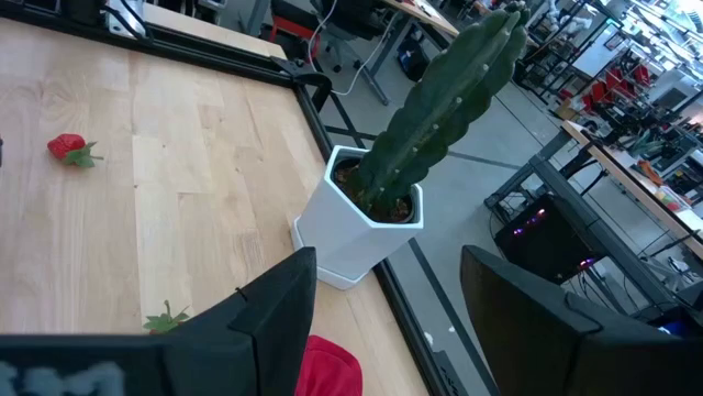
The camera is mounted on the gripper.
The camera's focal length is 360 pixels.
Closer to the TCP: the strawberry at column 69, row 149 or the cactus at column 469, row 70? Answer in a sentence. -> The answer is the cactus.
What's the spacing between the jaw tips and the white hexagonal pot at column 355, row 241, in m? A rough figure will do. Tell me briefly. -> Something like 0.29 m.
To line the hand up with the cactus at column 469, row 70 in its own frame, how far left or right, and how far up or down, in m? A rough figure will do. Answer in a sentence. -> In the gripper's own frame, pointing the fingers straight at the cactus at column 469, row 70 calls for a shift of 0.09 m right and 0.05 m up.
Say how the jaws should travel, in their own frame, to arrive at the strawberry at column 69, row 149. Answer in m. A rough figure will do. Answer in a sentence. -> It's 0.32 m left, 0.03 m down and 0.28 m forward.
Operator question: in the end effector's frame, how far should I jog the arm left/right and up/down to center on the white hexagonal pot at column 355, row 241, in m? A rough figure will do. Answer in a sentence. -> It's 0.01 m left and 0.13 m down.
